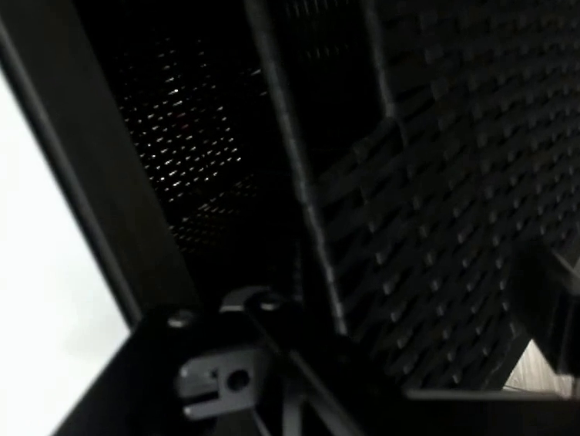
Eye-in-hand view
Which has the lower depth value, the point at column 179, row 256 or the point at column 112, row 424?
the point at column 112, row 424
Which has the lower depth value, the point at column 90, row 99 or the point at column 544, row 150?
the point at column 90, row 99
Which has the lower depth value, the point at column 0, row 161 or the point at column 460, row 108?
the point at column 0, row 161
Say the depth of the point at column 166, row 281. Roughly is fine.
13 cm
